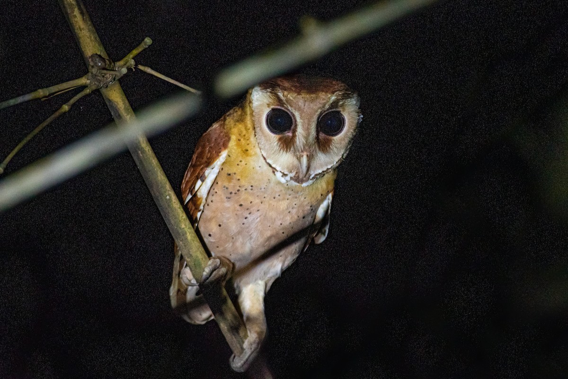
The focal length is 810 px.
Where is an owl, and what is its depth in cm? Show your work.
Position in the image: (263, 192)
Opposite edges: (204, 321), (313, 78)
Size in the image = √((313 - 204)² + (321 - 78)²) = 266 px
Physical size ≈ 21.0 cm
Depth = focal length · physical size / size in the image = 810 · 21.0 / 266 = 63.9 cm
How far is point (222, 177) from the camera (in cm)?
64.6
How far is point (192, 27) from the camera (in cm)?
66.9
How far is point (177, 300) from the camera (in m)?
0.67
